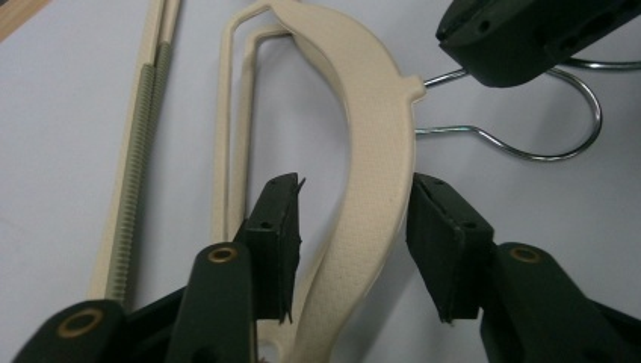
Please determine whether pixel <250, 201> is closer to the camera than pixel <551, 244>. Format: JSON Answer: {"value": false}
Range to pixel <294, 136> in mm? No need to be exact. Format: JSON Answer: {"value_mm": 150}
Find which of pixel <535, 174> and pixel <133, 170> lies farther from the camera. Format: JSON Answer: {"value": "pixel <133, 170>"}
